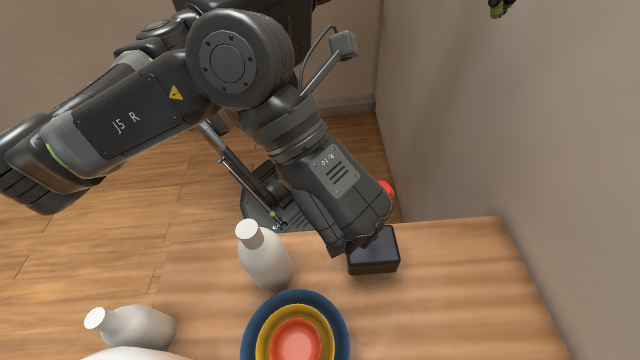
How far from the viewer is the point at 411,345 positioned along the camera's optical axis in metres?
0.476

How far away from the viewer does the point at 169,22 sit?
0.512 meters

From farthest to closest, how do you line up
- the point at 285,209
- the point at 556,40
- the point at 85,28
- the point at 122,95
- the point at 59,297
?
the point at 85,28 > the point at 59,297 > the point at 285,209 > the point at 556,40 > the point at 122,95

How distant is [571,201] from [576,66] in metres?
0.200

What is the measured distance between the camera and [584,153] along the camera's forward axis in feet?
1.291

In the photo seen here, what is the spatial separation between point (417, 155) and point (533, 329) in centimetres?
74.5

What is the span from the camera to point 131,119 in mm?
229

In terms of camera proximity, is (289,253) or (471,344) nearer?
(471,344)

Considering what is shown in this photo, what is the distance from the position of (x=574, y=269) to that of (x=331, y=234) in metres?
0.444

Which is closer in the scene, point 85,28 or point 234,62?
point 234,62

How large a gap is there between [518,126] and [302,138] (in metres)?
0.501

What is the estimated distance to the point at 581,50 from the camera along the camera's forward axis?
15.12 inches

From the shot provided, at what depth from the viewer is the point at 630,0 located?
1.047 ft

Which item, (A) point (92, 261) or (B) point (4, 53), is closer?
(A) point (92, 261)

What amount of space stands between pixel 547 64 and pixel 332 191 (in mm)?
460

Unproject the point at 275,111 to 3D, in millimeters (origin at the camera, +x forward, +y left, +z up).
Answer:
(209, 34, 52)

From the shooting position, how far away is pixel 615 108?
346 millimetres

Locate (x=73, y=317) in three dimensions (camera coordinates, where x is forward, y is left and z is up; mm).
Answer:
(1275, 1152, -643)

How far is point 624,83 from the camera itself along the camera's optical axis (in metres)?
0.333

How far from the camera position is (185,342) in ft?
1.667

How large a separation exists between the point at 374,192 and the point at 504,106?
0.479 meters

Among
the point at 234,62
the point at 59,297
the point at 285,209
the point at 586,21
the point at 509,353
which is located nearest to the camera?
the point at 234,62

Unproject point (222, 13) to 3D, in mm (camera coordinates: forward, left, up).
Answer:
(178, 64, 109)
